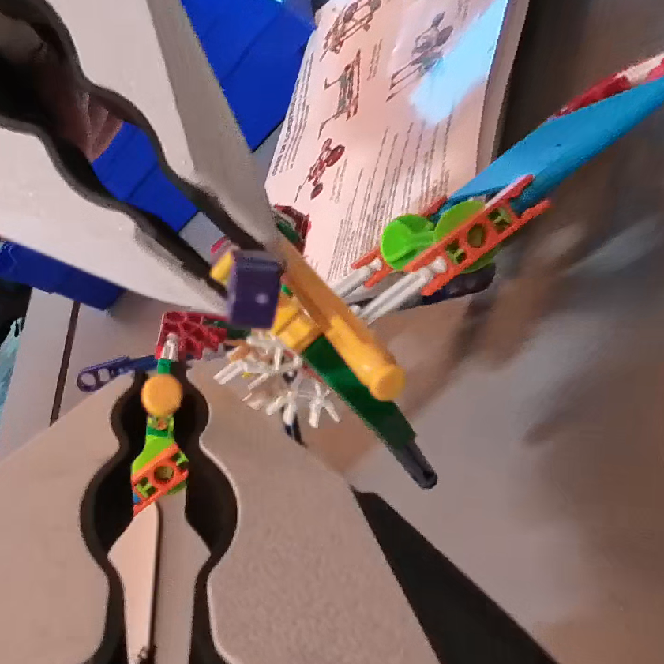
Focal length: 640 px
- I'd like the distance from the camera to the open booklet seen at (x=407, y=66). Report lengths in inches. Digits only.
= 13.1
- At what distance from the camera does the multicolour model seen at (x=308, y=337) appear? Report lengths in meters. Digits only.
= 0.120
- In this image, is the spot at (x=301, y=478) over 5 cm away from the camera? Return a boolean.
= true
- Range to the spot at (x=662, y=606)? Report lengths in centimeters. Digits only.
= 17.7
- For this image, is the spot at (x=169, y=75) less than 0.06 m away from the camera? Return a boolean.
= false
